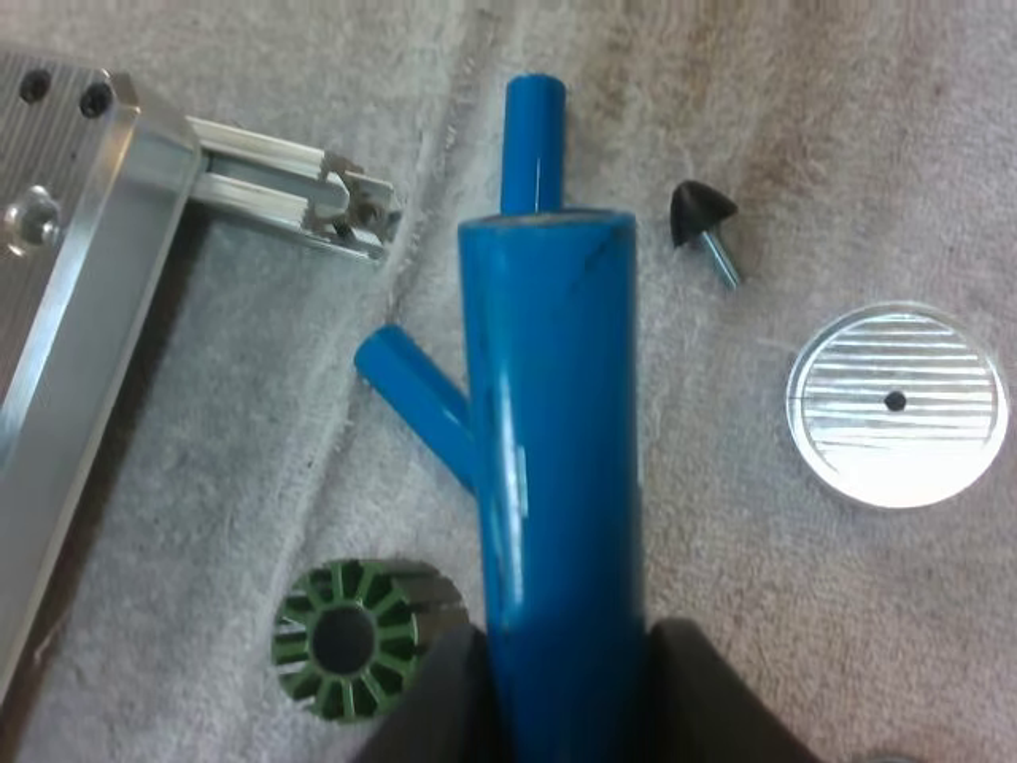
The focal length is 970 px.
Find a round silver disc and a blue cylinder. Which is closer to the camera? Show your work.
Round silver disc: pixel (898, 409), depth ≈ 23.1 cm
Blue cylinder: pixel (534, 96), depth ≈ 28.3 cm
Comparison: 23.1 < 28.3
Closer: round silver disc
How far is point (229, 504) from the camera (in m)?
0.30
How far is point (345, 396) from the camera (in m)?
0.30
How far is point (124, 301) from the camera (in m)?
0.29
